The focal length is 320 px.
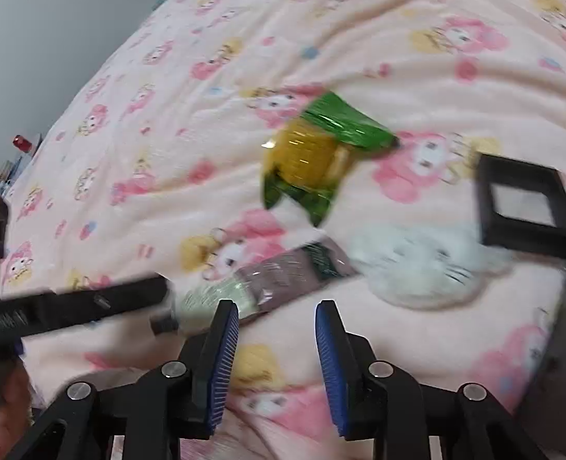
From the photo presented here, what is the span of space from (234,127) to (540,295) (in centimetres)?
31.4

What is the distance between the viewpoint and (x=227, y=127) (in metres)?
0.332

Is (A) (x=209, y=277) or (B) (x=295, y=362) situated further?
(A) (x=209, y=277)

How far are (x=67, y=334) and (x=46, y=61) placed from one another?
6.206 feet

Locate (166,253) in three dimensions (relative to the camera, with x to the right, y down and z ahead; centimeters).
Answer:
(-11.2, 2.3, 29.5)

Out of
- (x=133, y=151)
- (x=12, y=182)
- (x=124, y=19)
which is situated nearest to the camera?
(x=133, y=151)

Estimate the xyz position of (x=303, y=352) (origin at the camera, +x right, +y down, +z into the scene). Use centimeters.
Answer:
(1.3, 7.7, 19.0)

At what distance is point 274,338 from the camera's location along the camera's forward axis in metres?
0.204

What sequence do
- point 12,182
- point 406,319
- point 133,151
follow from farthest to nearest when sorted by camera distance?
point 12,182 > point 133,151 > point 406,319

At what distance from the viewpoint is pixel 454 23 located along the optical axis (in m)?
0.268

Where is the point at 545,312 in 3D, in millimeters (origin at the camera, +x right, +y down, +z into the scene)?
(158, 50, 140)

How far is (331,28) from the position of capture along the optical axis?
0.326 m

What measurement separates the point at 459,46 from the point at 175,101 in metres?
0.370

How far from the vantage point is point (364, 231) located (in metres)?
0.207

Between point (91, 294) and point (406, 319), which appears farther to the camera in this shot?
point (406, 319)

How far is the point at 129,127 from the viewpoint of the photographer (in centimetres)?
43.9

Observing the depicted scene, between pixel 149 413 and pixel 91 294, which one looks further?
pixel 91 294

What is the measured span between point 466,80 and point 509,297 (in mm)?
192

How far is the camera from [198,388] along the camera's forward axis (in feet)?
0.247

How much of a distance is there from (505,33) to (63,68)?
207.8 centimetres

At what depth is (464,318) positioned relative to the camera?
161 mm

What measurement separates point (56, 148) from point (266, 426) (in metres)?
0.697

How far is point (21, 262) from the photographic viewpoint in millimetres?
413
